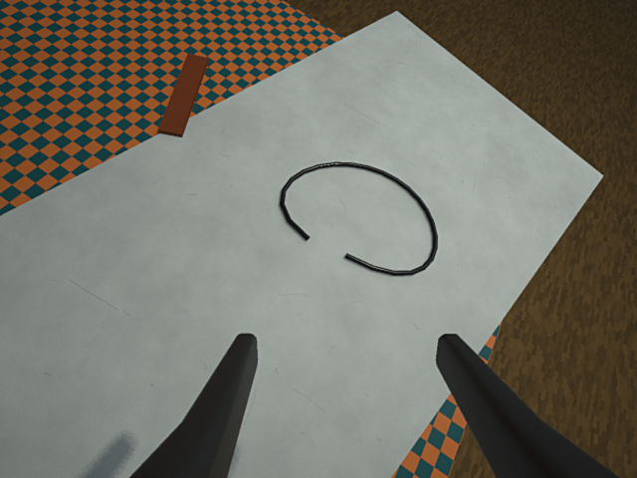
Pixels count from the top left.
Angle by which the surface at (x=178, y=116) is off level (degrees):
0 deg
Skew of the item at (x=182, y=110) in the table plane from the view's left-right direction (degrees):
84 deg
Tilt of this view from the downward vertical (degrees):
25 deg
